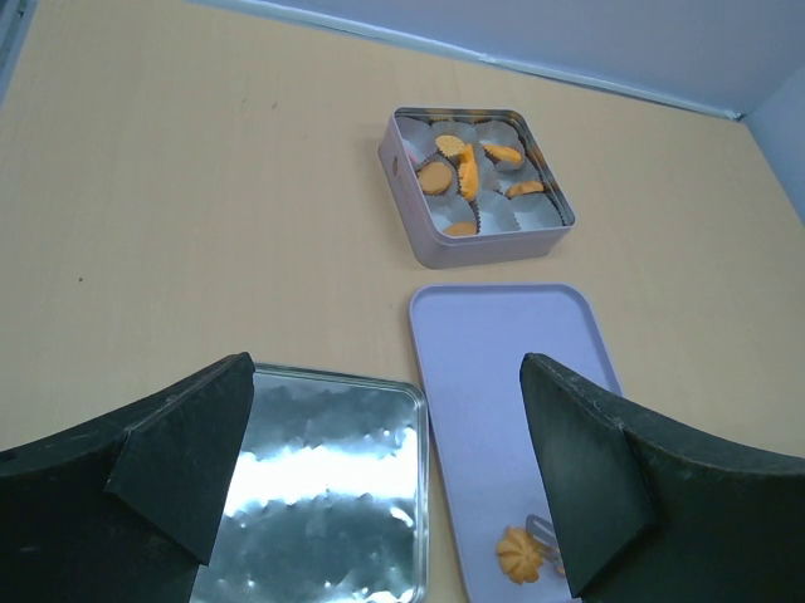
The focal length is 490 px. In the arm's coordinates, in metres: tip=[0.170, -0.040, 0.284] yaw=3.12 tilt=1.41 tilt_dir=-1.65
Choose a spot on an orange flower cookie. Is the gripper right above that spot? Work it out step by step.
Orange flower cookie: pixel (517, 554)
Going straight down, the gripper lands at: (295, 496)
Gap right in the image ≈ 0.185 m
Gap up in the image ≈ -0.040 m
Image right, in the arm's axes = (cos(yaw), sin(yaw)) = (cos(3.12), sin(3.12)) = (-1.000, 0.022)
Image up, in the arm's axes = (-sin(yaw), cos(yaw)) = (-0.022, -1.000)
Move = gap right * image right + gap up * image up = 0.185 * (-1.000, 0.022) + (-0.040) * (-0.022, -1.000) = (-0.184, 0.044) m
Target = tip + move = (0.170, -0.040) + (-0.184, 0.044) = (-0.014, 0.004) m
Length of the move = sqrt((-0.184)^2 + 0.044^2) = 0.189 m
Lined up (within 0.02 m)? 0.189 >= 0.02, so no
